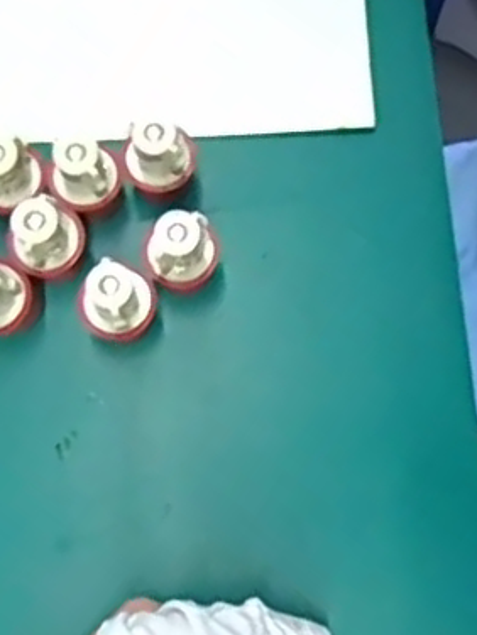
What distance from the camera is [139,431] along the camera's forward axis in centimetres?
32.9

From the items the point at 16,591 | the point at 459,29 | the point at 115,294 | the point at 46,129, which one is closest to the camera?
the point at 115,294

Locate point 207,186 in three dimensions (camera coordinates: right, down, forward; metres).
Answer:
(-0.011, -0.045, 0.337)

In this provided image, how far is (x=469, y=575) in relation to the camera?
32.7 cm

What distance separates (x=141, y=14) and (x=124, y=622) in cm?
21.3

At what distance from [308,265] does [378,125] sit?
55mm

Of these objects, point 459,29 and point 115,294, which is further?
point 459,29

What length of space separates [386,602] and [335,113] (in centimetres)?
16.2

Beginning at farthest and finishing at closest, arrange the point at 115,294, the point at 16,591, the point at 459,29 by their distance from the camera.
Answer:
the point at 459,29 → the point at 16,591 → the point at 115,294

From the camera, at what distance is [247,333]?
0.334 metres

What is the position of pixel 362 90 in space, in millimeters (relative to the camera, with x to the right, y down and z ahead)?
(43, -80, 343)

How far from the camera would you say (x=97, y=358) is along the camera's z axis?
0.330 metres

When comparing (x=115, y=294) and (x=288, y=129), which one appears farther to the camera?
(x=288, y=129)

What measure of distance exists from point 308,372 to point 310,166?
70mm

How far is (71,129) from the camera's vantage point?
1.163 ft

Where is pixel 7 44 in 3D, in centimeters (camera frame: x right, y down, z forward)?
(-8.5, -10.0, 36.1)

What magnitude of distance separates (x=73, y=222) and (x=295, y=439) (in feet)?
0.332

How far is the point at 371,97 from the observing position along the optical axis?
0.342m

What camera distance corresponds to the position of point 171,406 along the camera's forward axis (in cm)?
33.1

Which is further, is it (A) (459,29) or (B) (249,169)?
(A) (459,29)

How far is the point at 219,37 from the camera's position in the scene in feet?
1.164

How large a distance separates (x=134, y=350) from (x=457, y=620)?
0.441ft

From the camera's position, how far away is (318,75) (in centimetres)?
34.6
